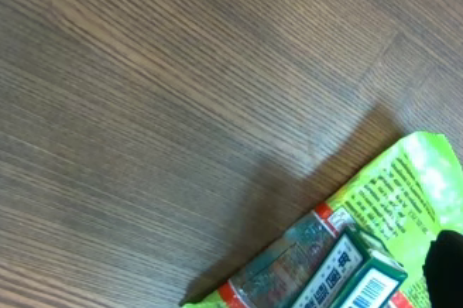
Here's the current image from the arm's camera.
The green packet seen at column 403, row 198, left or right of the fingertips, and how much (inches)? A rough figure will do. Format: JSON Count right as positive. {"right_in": 5}
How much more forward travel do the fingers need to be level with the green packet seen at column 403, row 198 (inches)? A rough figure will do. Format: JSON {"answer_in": 6}
